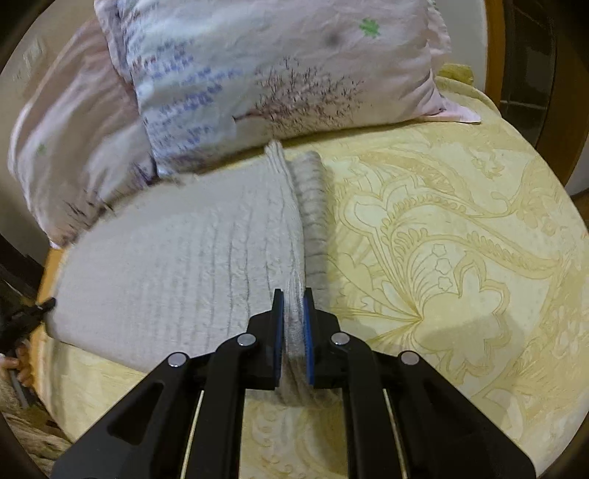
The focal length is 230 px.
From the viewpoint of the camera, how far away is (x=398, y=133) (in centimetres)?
21.9

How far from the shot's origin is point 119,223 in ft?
0.888

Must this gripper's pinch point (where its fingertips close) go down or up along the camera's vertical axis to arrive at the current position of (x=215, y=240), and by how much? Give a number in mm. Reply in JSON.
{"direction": "up", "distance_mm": 36}

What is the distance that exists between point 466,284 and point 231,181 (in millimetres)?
227

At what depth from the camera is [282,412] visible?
10.6 centimetres

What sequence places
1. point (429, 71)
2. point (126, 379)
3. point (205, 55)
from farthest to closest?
point (429, 71), point (205, 55), point (126, 379)

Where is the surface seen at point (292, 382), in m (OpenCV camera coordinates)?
(-0.001, 0.072, 0.099)

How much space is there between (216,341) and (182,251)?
90 millimetres

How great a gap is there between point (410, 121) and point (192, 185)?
283mm

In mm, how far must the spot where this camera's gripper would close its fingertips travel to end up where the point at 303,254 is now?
30

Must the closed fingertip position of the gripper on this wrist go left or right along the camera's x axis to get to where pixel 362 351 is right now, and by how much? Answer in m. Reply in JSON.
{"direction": "right", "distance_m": 0.023}

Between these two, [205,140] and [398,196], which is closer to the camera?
[398,196]

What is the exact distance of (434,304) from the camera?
12.1 cm

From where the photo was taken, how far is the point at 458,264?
0.129 m

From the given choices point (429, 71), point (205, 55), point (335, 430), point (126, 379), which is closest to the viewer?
point (335, 430)

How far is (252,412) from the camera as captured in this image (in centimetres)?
10.9

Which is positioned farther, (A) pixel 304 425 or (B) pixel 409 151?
(B) pixel 409 151

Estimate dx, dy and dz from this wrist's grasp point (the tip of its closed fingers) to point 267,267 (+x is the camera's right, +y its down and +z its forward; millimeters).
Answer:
(-18, -19, 14)

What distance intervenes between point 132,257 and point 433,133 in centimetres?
37.6

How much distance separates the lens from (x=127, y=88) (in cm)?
20.2

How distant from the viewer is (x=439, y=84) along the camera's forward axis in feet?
0.811

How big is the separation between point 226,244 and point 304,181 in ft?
0.261

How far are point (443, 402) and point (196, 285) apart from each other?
6.38 inches

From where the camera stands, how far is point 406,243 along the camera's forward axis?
150mm

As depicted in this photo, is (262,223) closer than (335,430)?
No

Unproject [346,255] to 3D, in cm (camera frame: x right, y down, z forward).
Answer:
(3.8, 1.1, 16.1)

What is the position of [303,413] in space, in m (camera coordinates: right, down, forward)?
(0.006, 0.100, 0.103)
